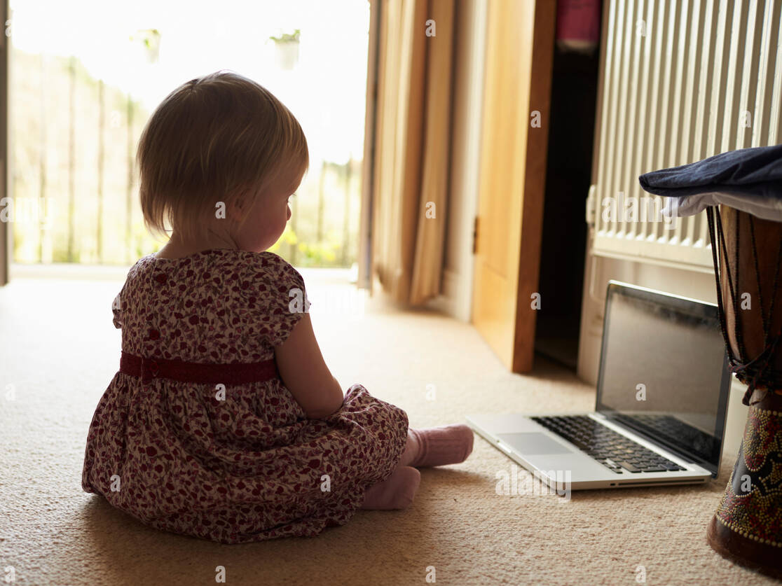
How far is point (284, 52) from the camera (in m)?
3.508
